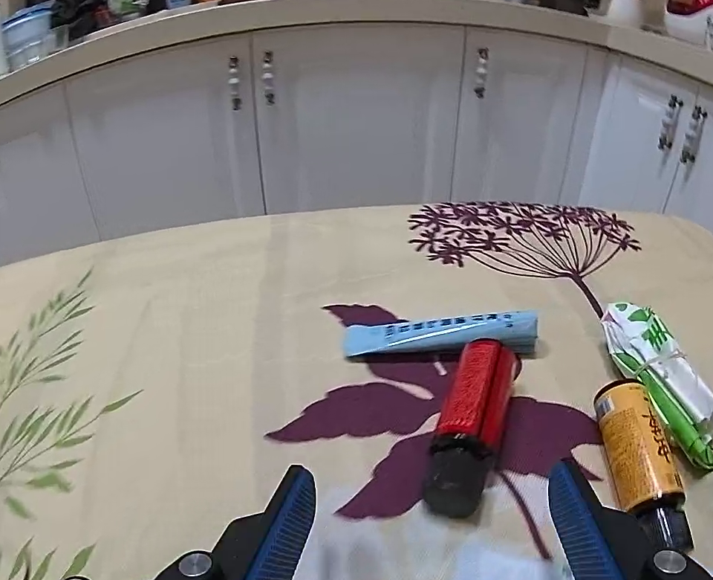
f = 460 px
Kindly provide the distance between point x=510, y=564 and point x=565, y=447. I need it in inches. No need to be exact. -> 2
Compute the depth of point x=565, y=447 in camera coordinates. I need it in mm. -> 153
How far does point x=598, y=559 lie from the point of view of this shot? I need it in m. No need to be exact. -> 0.07
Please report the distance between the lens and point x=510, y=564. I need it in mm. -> 114
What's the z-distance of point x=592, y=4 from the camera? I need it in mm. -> 970
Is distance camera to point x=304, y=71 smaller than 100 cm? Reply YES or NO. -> YES
